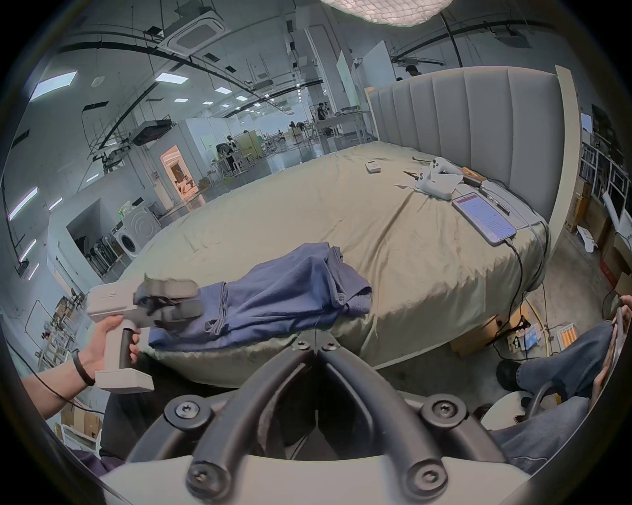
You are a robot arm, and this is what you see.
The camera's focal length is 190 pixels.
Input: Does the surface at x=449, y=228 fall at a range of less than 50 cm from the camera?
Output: Yes.
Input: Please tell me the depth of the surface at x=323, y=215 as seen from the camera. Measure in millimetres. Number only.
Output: 475
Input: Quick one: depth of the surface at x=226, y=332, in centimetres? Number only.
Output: 26.3
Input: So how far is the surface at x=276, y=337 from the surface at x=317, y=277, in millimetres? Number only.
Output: 105
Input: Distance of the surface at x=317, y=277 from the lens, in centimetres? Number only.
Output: 25.9
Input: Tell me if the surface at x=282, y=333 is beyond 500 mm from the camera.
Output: No.
